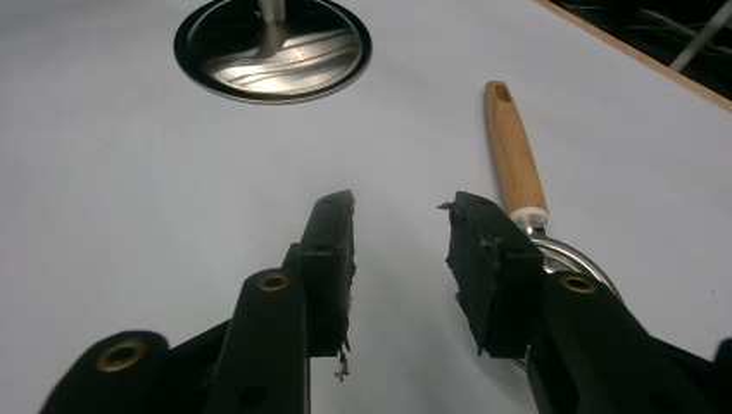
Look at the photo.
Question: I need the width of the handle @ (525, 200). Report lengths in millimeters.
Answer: approx. 22 mm

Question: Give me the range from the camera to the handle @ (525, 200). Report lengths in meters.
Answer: approx. 0.199 m

